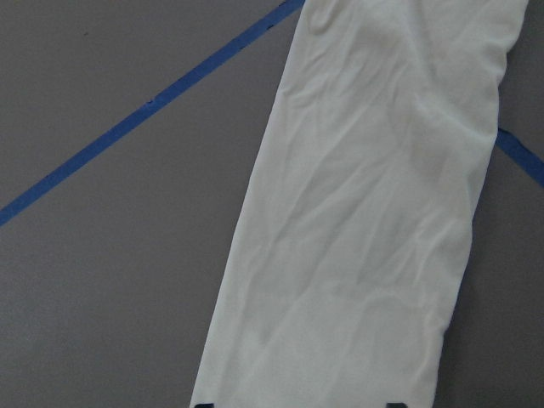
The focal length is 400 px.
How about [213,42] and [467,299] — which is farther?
[213,42]

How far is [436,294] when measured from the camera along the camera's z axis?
0.597 ft

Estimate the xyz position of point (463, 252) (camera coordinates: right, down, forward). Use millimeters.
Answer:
(89, 22, 185)

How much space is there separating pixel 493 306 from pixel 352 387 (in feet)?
0.246

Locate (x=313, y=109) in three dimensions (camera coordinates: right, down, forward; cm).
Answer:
(2.3, -5.4, 22.2)

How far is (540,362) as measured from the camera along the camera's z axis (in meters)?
0.173

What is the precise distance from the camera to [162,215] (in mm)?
222

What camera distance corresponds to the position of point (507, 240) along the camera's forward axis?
189 mm

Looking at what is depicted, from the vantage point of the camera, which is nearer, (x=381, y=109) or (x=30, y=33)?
(x=381, y=109)

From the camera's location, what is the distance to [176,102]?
241 mm

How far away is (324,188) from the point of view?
0.207 metres

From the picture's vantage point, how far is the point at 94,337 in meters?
0.209

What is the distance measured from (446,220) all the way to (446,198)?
0.011 meters

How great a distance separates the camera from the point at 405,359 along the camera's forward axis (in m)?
0.178

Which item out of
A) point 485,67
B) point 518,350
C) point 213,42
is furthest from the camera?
point 213,42

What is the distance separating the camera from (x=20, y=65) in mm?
270

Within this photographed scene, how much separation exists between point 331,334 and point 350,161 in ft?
0.288

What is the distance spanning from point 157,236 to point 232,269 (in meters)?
0.048

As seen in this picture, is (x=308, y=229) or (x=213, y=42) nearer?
(x=308, y=229)

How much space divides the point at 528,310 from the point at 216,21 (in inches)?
9.32

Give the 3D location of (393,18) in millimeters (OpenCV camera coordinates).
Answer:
(68, -105, 221)

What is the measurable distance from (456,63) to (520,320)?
0.132 m

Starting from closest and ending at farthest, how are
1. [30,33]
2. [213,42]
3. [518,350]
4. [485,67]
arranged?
1. [518,350]
2. [485,67]
3. [213,42]
4. [30,33]
